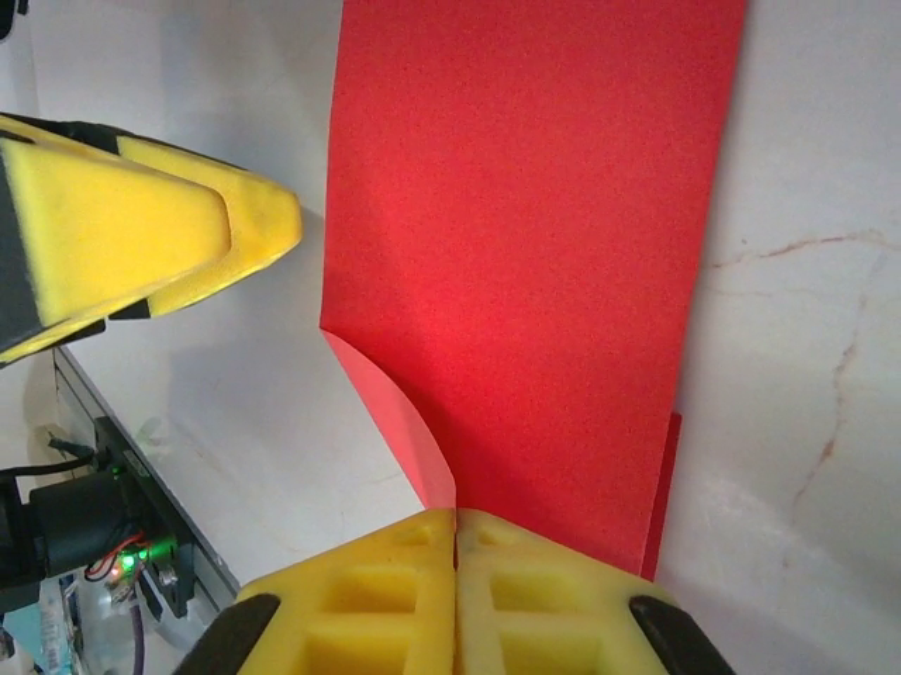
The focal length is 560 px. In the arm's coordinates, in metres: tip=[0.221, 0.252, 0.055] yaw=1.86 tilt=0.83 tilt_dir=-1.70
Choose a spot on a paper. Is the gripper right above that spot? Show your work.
Paper: pixel (535, 210)
Where the gripper would land: (588, 467)
Error right in the image ≈ -0.016 m
Error up in the image ≈ 0.057 m
Image right, in the arm's axes = (cos(yaw), sin(yaw)) = (cos(1.86), sin(1.86)) = (-0.285, 0.958)
Image up, in the arm's axes = (-sin(yaw), cos(yaw)) = (-0.958, -0.285)
Move = error right · image right + error up · image up = -0.016 · (-0.285, 0.958) + 0.057 · (-0.958, -0.285) = (-0.050, -0.032) m
Target = tip + move = (0.221, 0.252) + (-0.050, -0.032) = (0.171, 0.220) m
Distance to move = √((-0.050)² + (-0.032)²) = 0.059 m
Lined up (within 0.02 m)? 0.059 ≥ 0.02, so no
